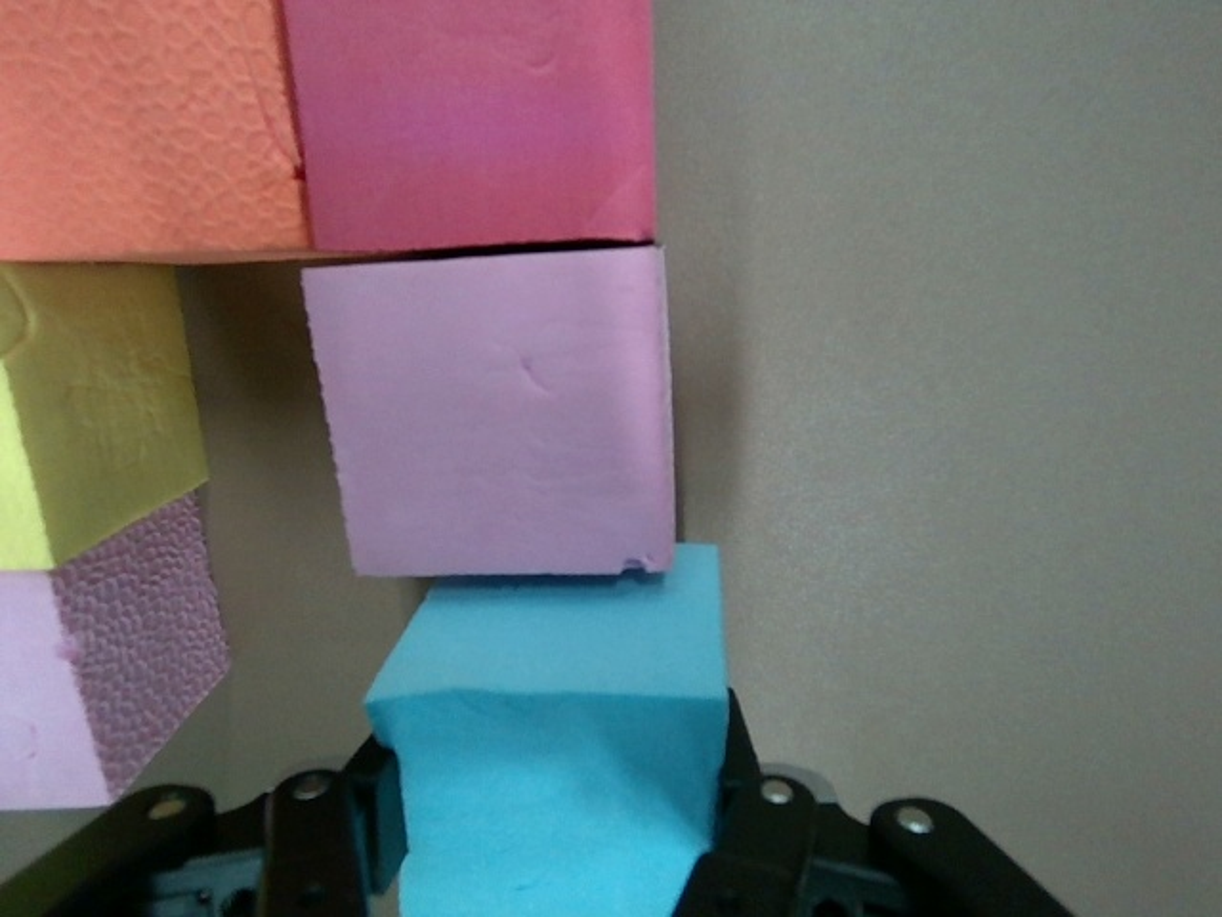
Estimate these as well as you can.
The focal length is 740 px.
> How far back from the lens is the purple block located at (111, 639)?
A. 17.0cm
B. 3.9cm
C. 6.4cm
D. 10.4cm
A. 17.0cm
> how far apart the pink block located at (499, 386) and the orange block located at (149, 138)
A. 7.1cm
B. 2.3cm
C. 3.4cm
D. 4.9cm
A. 7.1cm
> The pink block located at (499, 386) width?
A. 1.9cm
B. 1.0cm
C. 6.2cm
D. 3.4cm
C. 6.2cm
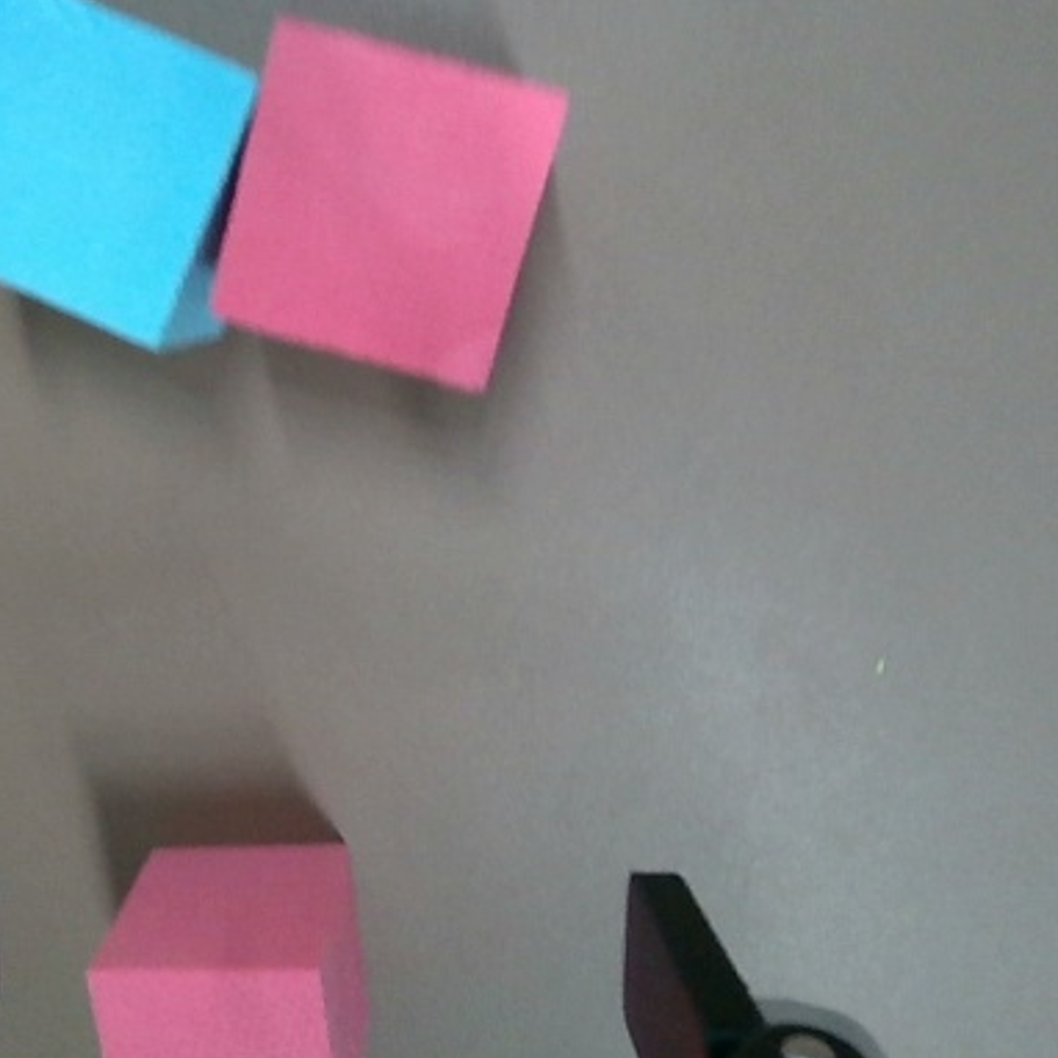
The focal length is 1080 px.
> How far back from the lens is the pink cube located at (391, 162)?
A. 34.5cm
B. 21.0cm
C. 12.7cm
B. 21.0cm
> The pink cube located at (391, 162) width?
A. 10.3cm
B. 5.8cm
B. 5.8cm
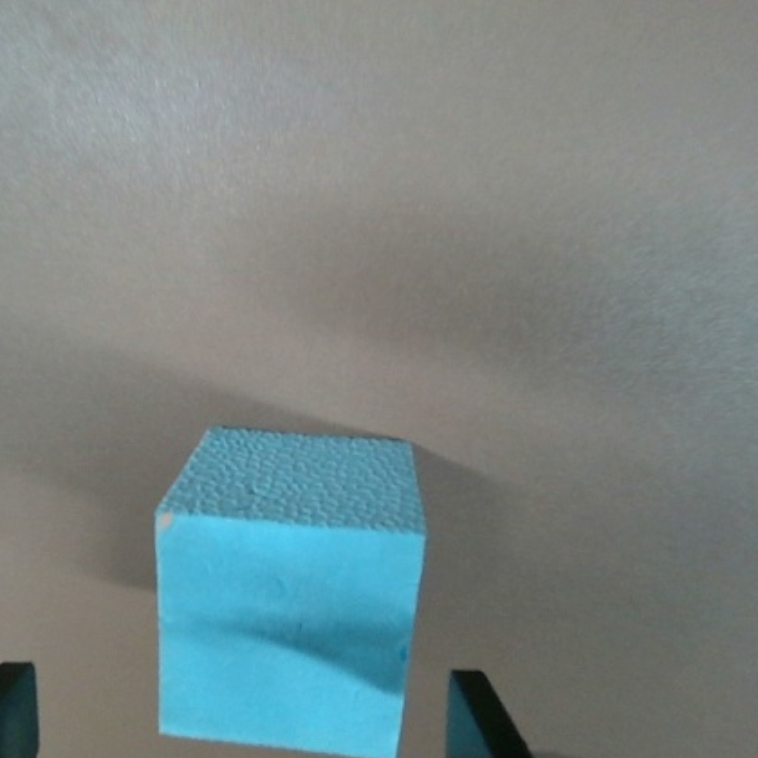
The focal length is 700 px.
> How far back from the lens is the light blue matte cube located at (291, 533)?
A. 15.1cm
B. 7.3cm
A. 15.1cm
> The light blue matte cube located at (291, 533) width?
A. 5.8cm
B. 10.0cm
A. 5.8cm
